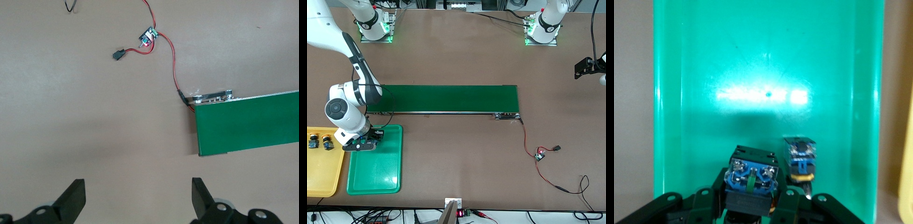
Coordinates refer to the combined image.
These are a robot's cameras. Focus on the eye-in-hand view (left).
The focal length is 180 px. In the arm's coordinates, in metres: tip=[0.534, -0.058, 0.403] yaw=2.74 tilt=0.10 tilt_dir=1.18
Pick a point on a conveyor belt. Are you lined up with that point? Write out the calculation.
Conveyor belt: at (247, 123)
Spot straight below the gripper: (147, 109)
Offset right in the image: about 0.284 m
Offset up in the image: about -0.035 m
Image right, in the arm's axes = (cos(yaw), sin(yaw)) = (cos(2.74), sin(2.74)) = (-0.920, 0.391)
Image up, in the arm's axes = (-sin(yaw), cos(yaw)) = (-0.391, -0.920)
Move = offset right * image right + offset up * image up = 0.284 * (-0.920, 0.391) + (-0.035) * (-0.391, -0.920) = (-0.248, 0.143) m
Goal = tip + move = (0.534, -0.058) + (-0.248, 0.143) = (0.286, 0.085) m
Distance to move = sqrt((-0.248)^2 + 0.143^2) = 0.286 m
Lined up (within 0.02 m)? 0.286 >= 0.02, so no
